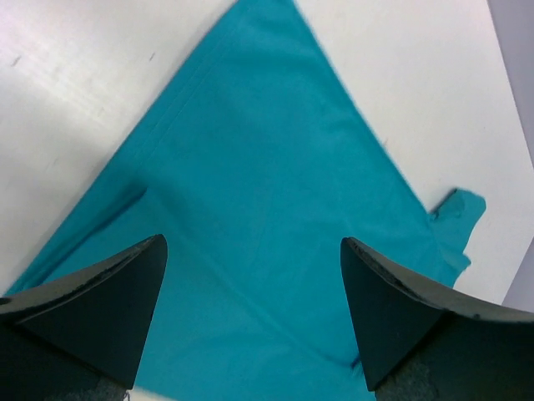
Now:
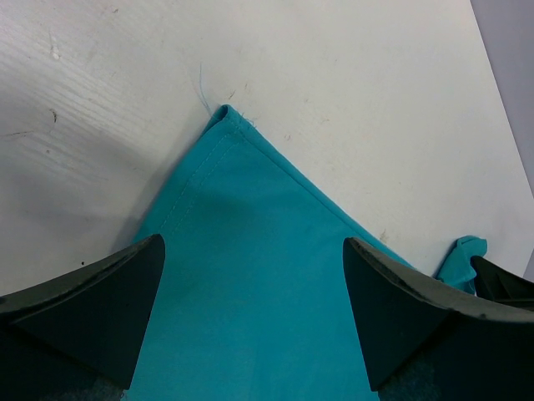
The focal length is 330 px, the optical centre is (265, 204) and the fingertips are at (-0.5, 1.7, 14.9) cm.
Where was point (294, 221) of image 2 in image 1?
[311, 94]
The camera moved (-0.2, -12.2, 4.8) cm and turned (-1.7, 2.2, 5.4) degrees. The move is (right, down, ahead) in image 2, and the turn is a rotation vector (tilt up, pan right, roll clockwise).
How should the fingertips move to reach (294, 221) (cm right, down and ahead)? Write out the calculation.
Match in image 1: (311, 94)
Lens distortion: small
Without the rotation = (311, 94) rotated by (1.7, -2.2, -5.4) degrees = (288, 80)
Disparity in y = 80 - 221 = -141 px
Pixels from centre = 80 - 204 = -124 px
Depth = (focal length * move down - pixels from centre * move ahead) / disparity = (330 * (-12.2) - (-124) * 4.8) / (-141) = (-4026 - (-595.2)) / (-141) = -3430.8 / (-141) = 24.3 cm
Right of the camera = (x - centre x) * depth / focal length = (294 - 265) * 24.3 / 330 = 2.1 cm
Down from the camera = (y - centre y) * depth / focal length = (221 - 204) * 24.3 / 330 = 1.3 cm
Offset = (right, down, depth) - fingertips = (2.1, 1.3, 24.3) - (-0.5, 1.7, 14.9) = (2.6, -0.4, 9.4) cm
Would closing now pinch that exact spot? no
